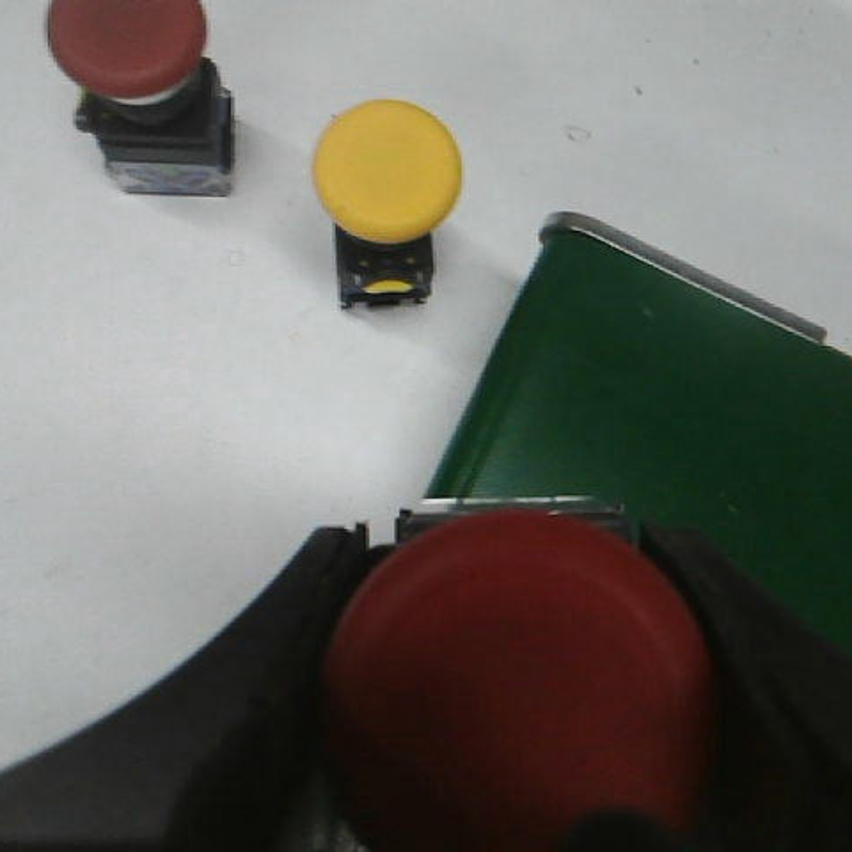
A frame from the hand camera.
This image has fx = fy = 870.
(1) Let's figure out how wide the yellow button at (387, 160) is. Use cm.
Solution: 4 centimeters
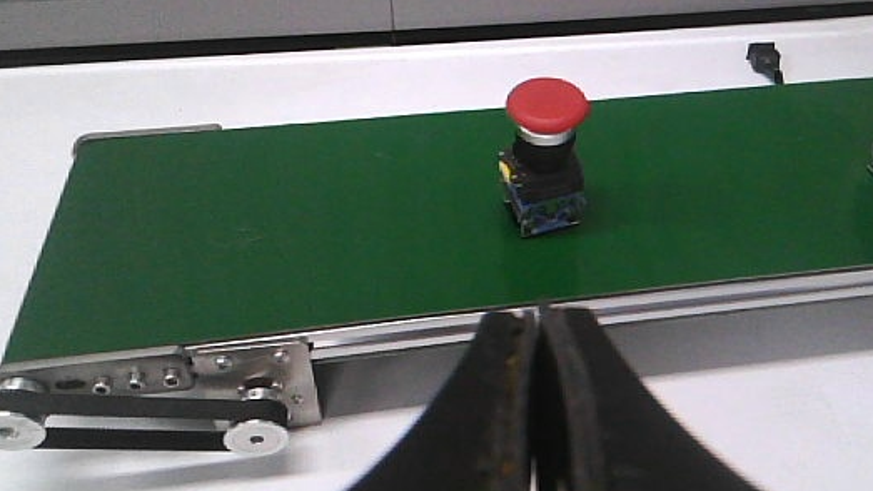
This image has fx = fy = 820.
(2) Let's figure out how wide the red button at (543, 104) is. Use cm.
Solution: 4 centimeters
